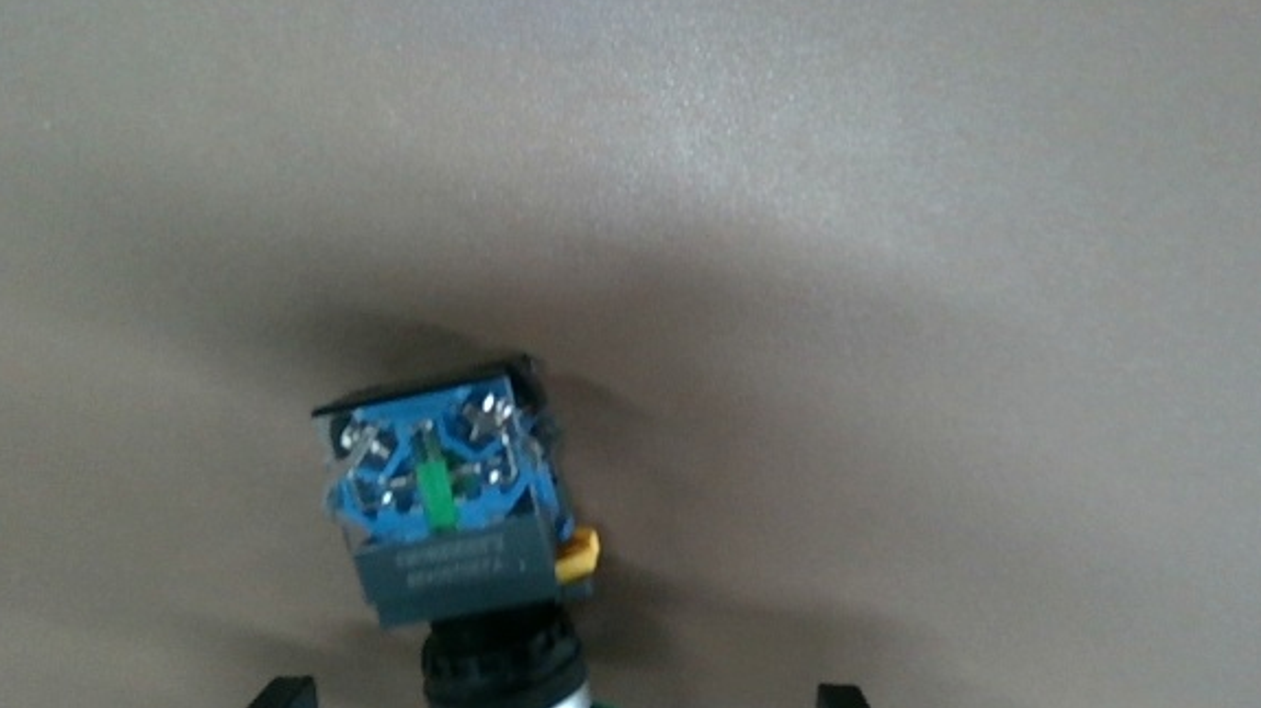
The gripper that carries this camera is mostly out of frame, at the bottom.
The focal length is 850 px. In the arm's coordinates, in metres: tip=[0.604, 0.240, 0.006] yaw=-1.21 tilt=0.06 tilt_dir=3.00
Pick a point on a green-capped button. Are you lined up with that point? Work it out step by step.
Green-capped button: at (461, 527)
Spot straight below the gripper: (574, 704)
Offset right in the image ~ -0.016 m
Offset up in the image ~ 0.042 m
Image right, in the arm's axes = (cos(yaw), sin(yaw)) = (cos(-1.21), sin(-1.21)) = (0.353, -0.936)
Image up, in the arm's axes = (-sin(yaw), cos(yaw)) = (0.936, 0.353)
Move = offset right * image right + offset up * image up = -0.016 * (0.353, -0.936) + 0.042 * (0.936, 0.353) = (0.034, 0.030) m
Target = tip + move = (0.604, 0.240) + (0.034, 0.030) = (0.638, 0.270) m
Length of the move = sqrt(0.034**2 + 0.030**2) = 0.045 m
Lined up (within 0.02 m)? 0.045 >= 0.02, so no
